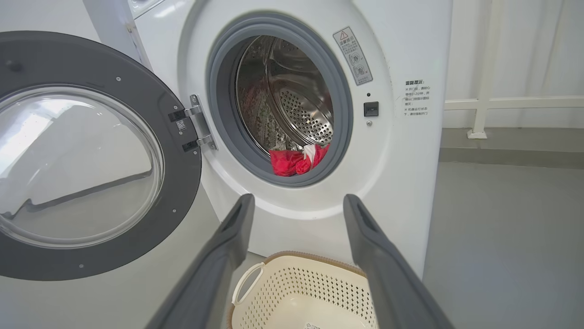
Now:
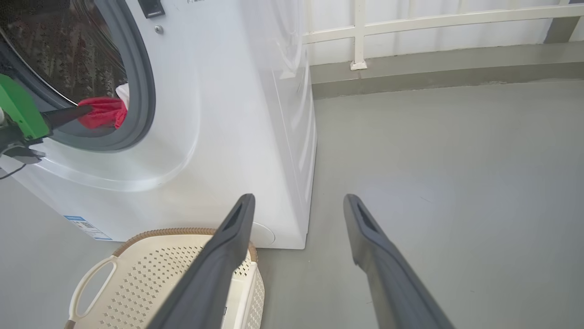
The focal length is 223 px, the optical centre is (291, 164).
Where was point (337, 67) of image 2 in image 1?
[453, 133]
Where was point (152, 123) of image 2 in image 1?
[330, 174]
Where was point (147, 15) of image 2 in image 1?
[365, 114]
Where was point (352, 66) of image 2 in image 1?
[470, 135]
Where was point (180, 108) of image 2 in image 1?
[359, 169]
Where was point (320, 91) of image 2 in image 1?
hidden
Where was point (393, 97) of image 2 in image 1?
[517, 171]
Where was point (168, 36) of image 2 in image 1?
[375, 128]
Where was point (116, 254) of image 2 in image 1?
[265, 262]
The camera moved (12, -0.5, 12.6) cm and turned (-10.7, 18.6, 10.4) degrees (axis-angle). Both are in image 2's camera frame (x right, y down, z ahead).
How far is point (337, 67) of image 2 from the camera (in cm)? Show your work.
In image 1: (453, 133)
Lens distortion: small
Without the rotation = (453, 133) rotated by (10.7, -18.6, -10.4) degrees = (356, 77)
Parallax in x = 356 − 337 = 19 px
Pixels from centre = 356 − 291 = 65 px
Depth = (focal length × move right − pixels from centre × move ahead) ÷ parallax = (223 × 12 − 65 × 12.6) ÷ 19 = (2676 − 819) ÷ 19 = 1857 ÷ 19 = 97.7 cm
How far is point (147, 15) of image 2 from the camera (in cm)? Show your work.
In image 1: (365, 114)
Lens distortion: too large to triangulate
Estimated depth ≈ 20.6 cm
